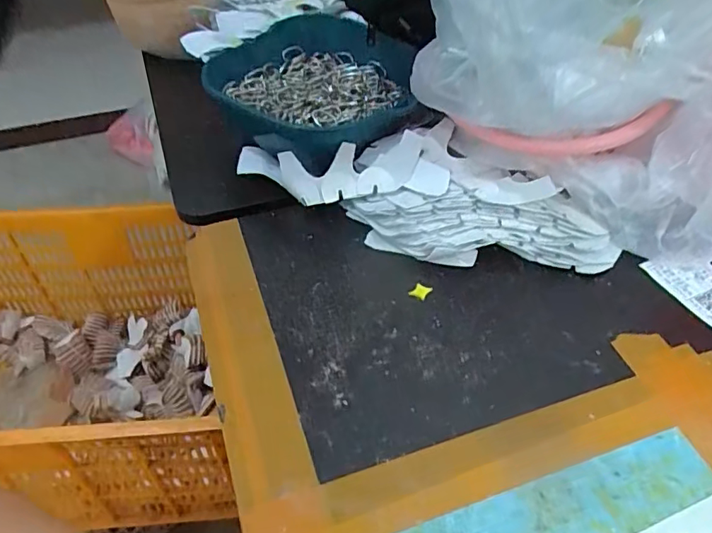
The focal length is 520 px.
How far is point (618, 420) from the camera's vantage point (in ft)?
1.197

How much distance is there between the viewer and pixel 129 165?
67.54 inches

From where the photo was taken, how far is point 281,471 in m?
0.340

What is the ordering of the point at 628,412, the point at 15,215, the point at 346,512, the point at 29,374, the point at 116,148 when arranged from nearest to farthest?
the point at 346,512
the point at 628,412
the point at 15,215
the point at 29,374
the point at 116,148

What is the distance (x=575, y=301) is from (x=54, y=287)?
2.862 ft

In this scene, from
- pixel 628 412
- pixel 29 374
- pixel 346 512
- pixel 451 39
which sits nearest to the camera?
pixel 346 512

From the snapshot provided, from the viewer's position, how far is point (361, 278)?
45.6cm

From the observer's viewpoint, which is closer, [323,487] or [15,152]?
[323,487]

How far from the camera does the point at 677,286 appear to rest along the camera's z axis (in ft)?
1.499

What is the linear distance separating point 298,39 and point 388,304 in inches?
13.64

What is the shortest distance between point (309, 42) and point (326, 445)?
45.3 cm

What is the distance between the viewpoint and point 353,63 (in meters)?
0.619

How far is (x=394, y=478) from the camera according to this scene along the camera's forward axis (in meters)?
0.336

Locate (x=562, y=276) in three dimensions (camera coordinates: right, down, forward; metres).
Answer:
(0.183, 0.008, 0.460)

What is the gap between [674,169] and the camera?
44.1cm

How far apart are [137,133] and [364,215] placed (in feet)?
4.590

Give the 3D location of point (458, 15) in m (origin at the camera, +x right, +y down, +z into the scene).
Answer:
(0.081, -0.198, 0.405)

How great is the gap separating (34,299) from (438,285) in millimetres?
815

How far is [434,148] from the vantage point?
509 millimetres

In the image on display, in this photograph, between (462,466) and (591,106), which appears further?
(591,106)

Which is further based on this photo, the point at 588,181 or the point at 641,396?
the point at 588,181

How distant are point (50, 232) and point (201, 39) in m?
0.443

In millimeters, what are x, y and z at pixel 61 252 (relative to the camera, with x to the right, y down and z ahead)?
(-502, -24, 871)
